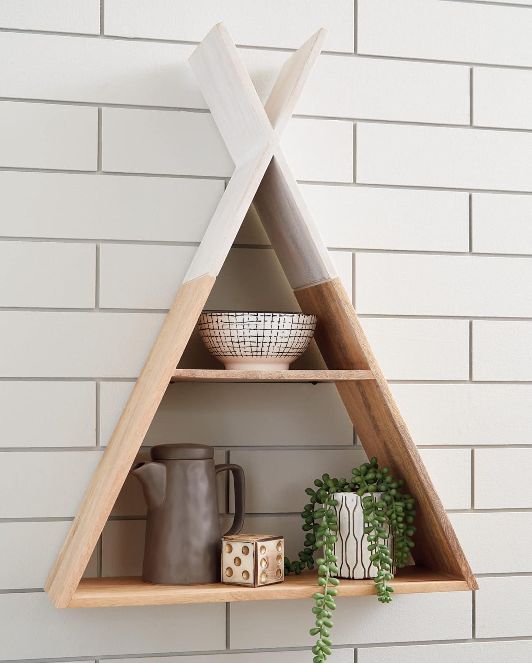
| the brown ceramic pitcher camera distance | 1.38 meters |
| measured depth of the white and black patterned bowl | 1.36 meters |
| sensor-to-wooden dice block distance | 1.34 meters |
